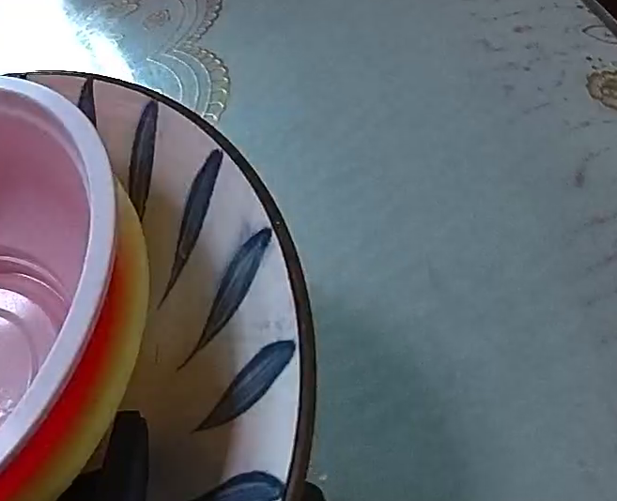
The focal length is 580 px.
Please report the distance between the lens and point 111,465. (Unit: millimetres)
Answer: About 86 millimetres from the camera.
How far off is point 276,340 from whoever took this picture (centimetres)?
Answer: Close to 9.4 centimetres.
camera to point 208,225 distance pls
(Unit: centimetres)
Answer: Approximately 11.4 centimetres.
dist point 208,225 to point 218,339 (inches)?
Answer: 0.9 inches
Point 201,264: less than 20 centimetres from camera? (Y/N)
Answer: Y
